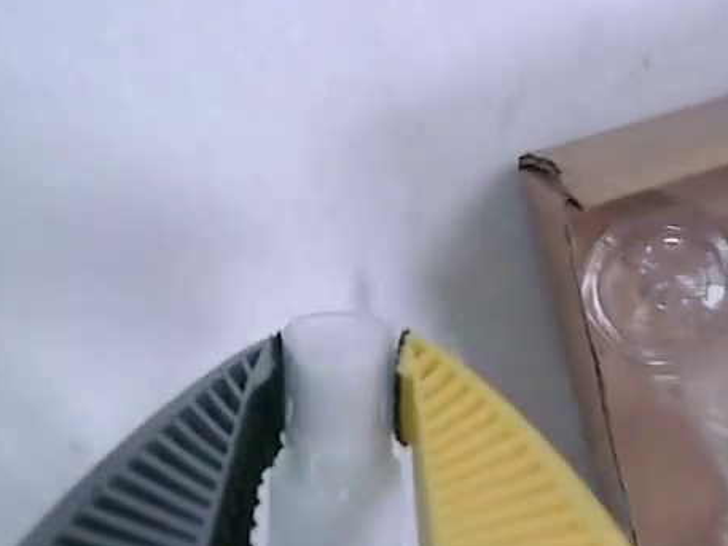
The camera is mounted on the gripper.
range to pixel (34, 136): 18 cm
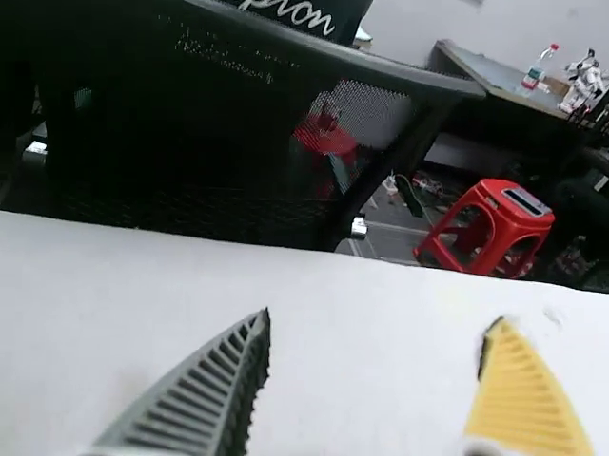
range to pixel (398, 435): 33 cm
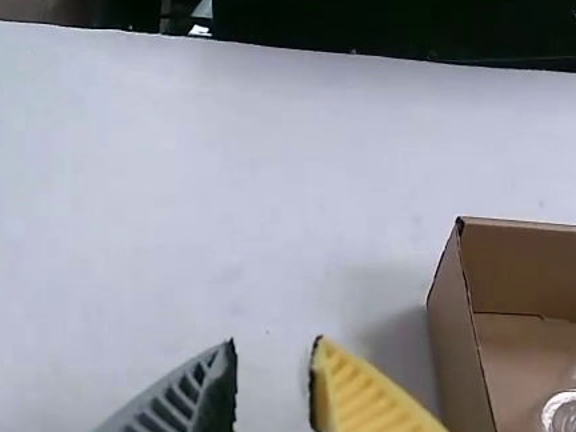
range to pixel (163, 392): 11 cm
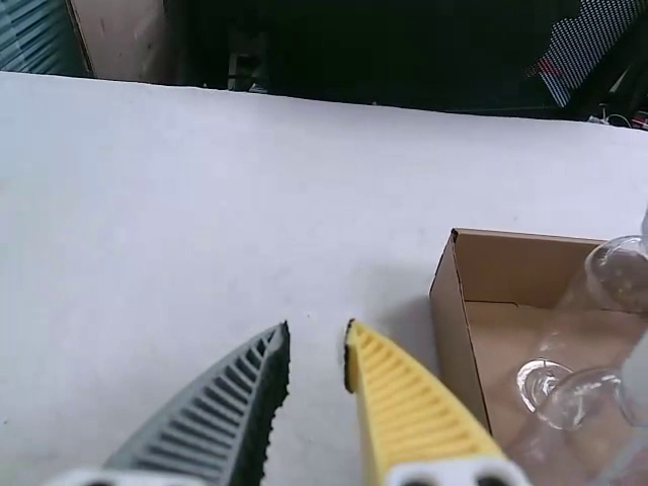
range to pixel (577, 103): 64 cm
